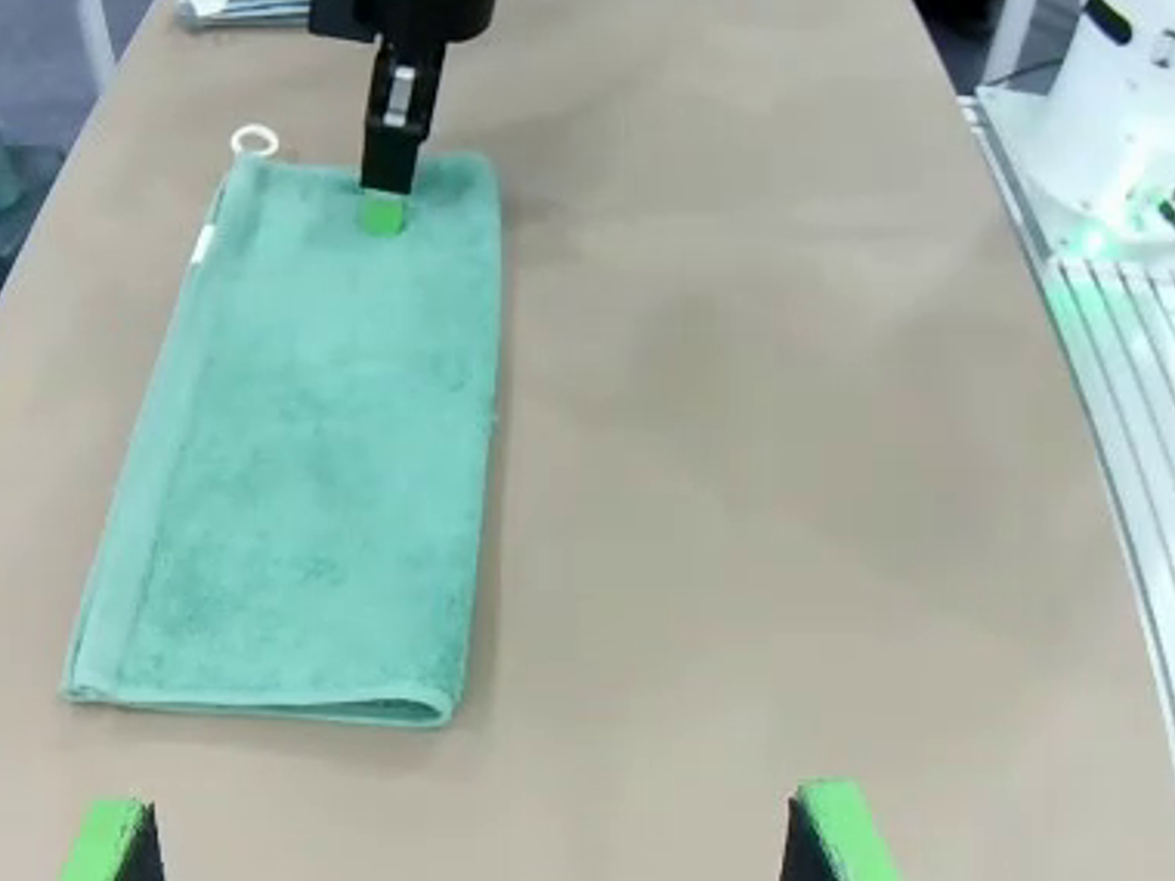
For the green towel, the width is 172 mm.
